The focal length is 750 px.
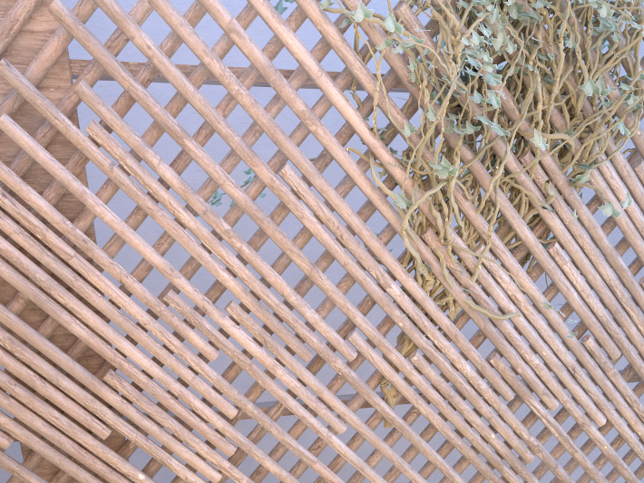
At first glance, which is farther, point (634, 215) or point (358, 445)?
point (634, 215)

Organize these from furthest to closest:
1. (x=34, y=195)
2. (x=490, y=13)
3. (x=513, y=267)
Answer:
1. (x=513, y=267)
2. (x=490, y=13)
3. (x=34, y=195)

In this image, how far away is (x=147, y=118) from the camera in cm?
331

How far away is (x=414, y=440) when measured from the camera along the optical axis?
2048mm

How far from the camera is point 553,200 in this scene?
7.02 feet

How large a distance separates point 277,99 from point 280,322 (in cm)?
49

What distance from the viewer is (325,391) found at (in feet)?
6.46

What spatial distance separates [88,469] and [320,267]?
0.79 m

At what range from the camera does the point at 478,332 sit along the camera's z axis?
7.12 feet

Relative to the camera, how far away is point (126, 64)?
1.94 m

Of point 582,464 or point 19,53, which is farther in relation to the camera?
point 582,464

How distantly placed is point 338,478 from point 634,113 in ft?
4.07

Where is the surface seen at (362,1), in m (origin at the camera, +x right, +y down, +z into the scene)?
(0.10, -0.50, 2.04)

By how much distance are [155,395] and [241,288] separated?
0.33m

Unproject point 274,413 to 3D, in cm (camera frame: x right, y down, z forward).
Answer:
(-13, 43, 199)

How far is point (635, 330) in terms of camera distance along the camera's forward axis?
2239 mm

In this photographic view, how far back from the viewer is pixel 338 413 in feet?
6.52

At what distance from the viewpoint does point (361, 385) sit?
1997mm

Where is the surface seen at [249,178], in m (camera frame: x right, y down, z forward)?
(-0.18, -0.14, 2.10)

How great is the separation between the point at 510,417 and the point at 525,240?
477mm

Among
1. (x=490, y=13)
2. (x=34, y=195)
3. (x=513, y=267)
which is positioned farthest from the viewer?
(x=513, y=267)

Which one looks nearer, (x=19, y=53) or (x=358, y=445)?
(x=19, y=53)

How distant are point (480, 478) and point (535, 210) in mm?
759
